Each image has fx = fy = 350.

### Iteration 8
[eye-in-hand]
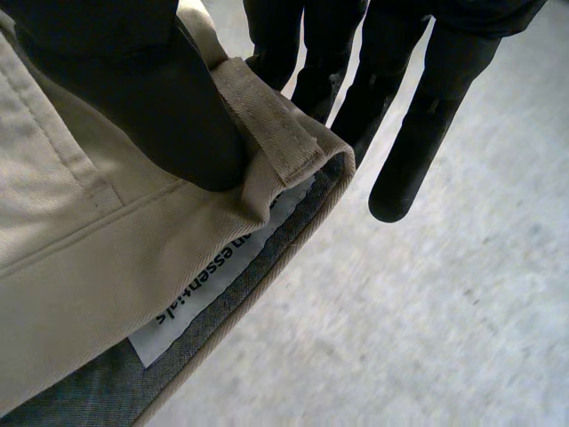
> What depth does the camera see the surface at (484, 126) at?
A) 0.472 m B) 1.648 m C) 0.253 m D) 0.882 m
D

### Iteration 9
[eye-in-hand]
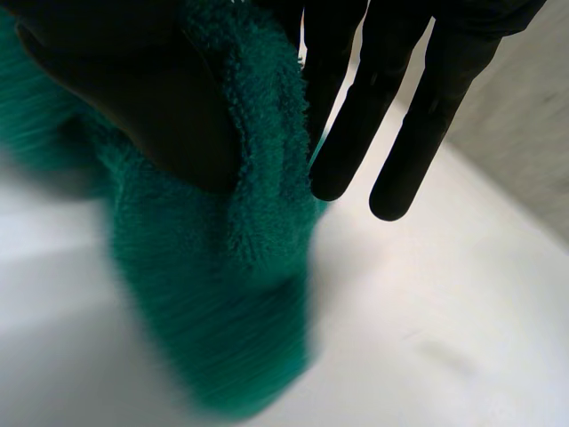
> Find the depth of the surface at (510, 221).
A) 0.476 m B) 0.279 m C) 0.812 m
A
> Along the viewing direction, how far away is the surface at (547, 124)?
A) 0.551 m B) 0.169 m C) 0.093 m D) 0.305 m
A
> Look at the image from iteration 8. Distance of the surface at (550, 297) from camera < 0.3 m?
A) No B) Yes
A
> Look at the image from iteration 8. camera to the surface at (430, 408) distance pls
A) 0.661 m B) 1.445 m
A
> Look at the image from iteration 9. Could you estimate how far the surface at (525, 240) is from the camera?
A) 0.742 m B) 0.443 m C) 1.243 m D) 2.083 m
B
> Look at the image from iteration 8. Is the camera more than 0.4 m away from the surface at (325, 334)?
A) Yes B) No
A
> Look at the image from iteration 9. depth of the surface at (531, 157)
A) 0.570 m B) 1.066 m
A
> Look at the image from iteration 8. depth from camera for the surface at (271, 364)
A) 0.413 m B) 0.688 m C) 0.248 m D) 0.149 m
B
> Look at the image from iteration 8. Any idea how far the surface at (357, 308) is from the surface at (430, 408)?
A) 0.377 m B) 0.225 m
B
